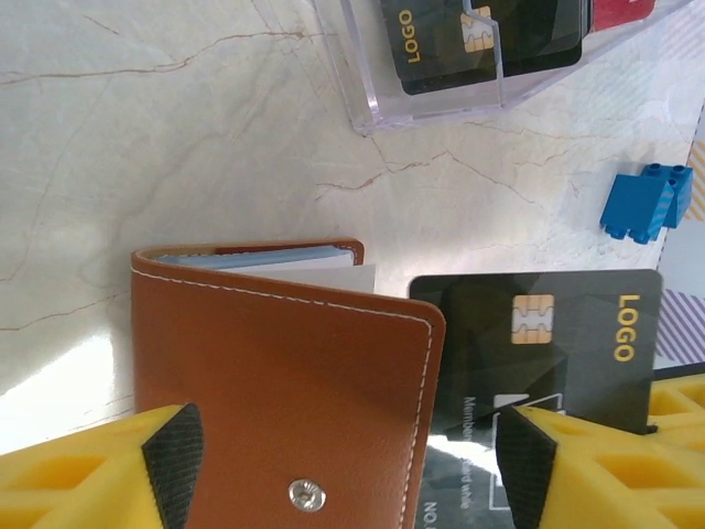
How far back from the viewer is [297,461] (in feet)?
0.320

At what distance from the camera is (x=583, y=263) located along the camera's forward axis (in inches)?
12.69

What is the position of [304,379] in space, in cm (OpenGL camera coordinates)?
(-0.9, -2.4, -9.3)

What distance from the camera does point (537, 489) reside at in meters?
0.076

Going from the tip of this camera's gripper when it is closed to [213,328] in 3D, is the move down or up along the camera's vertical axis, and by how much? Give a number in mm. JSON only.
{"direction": "up", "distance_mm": 21}

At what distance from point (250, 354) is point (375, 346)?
2.8 centimetres

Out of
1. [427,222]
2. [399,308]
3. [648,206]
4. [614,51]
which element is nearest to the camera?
[399,308]

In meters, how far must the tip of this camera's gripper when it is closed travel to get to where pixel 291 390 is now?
0.015

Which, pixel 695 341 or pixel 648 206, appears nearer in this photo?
pixel 648 206

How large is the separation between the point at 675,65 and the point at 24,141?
43.6 centimetres

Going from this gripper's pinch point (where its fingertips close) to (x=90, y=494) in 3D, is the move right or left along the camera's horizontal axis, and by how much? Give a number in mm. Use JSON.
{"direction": "left", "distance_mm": 35}

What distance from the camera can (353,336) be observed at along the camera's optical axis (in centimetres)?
8.7

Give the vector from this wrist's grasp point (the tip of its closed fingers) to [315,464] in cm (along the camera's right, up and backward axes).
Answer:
(-0.8, -0.9, -0.4)

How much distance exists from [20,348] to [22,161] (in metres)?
0.043

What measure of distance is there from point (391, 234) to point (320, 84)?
0.211ft

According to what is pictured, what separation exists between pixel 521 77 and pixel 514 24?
0.053ft

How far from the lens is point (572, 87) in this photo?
0.786 feet

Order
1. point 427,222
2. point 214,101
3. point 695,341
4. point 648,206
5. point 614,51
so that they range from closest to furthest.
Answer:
point 214,101, point 427,222, point 614,51, point 648,206, point 695,341

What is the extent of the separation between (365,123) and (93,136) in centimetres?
8.5

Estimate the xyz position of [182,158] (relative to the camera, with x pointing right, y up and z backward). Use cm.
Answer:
(-4.3, 2.8, -11.2)

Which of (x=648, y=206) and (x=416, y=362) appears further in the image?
(x=648, y=206)

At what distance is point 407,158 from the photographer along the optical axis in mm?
167

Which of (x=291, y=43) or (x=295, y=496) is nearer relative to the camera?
(x=295, y=496)

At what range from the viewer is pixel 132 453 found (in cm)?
6.8

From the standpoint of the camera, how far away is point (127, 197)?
0.106 metres

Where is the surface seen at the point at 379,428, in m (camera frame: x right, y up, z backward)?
(0.007, -0.034, -0.091)

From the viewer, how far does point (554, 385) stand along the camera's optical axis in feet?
0.314
